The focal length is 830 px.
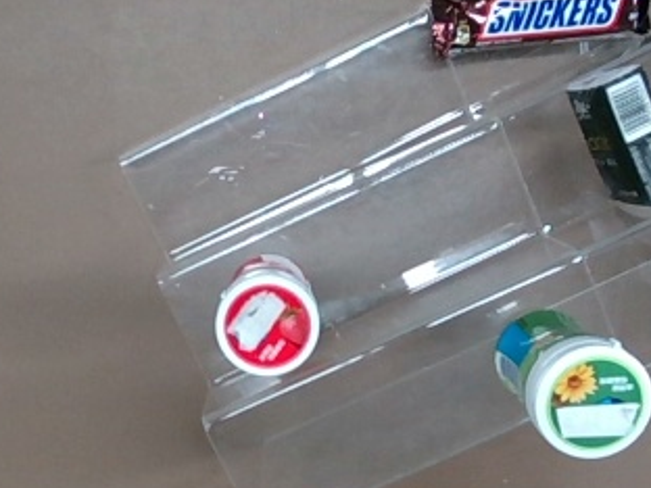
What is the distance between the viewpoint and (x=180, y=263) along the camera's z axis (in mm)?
569

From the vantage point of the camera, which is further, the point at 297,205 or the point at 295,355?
the point at 297,205

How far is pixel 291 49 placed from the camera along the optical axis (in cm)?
56.0

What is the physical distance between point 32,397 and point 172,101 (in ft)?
0.779

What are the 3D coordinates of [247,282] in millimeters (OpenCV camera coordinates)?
(-39, 19, 412)

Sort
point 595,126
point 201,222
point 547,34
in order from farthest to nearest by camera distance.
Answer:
1. point 201,222
2. point 547,34
3. point 595,126

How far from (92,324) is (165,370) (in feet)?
0.203

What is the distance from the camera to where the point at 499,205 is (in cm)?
58.3

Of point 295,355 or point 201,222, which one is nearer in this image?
point 295,355

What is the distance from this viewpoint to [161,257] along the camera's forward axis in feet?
1.887

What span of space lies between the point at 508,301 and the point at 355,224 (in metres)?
0.115

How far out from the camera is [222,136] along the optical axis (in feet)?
1.848

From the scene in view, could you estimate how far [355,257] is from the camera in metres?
0.581

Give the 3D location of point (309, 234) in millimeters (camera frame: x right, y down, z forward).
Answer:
(-11, -6, 575)

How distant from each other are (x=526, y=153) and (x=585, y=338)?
0.239 m

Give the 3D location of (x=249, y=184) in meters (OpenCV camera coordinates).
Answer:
(-0.052, -0.041, 0.570)

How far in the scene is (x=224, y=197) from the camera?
0.570 m

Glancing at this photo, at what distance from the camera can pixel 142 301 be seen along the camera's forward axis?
1.910ft

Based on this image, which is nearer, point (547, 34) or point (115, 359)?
point (547, 34)

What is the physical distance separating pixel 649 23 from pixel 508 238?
0.160 metres

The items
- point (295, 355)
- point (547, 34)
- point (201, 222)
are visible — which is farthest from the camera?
point (201, 222)

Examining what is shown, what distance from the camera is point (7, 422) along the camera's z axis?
591 mm

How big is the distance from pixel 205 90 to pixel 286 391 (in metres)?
0.209
